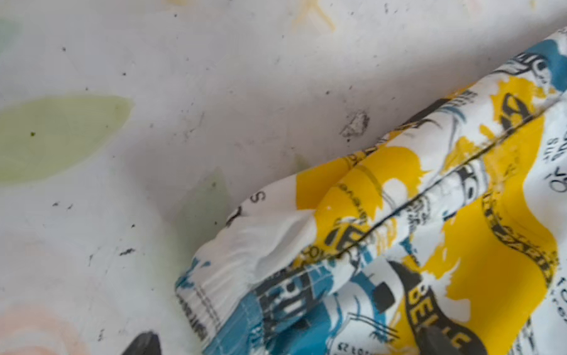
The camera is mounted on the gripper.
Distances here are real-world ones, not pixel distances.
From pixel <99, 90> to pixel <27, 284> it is 6 cm.
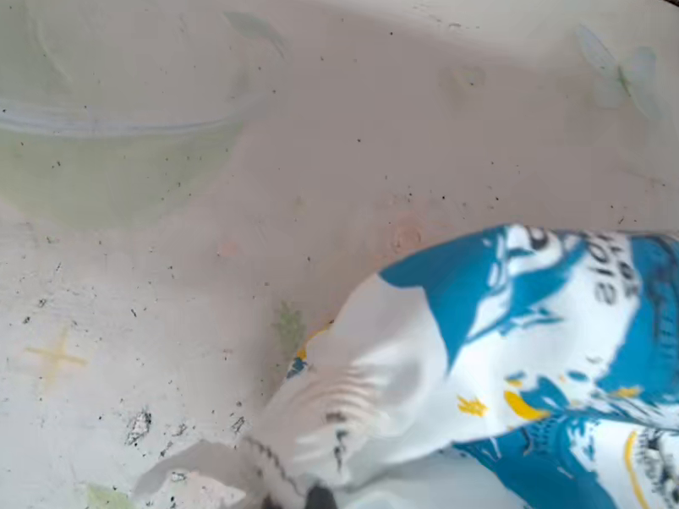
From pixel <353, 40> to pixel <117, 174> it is 21 cm.
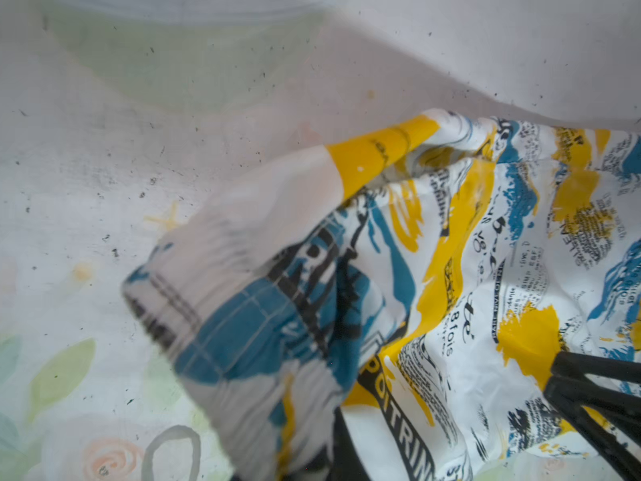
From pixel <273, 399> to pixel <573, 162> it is 33 cm.
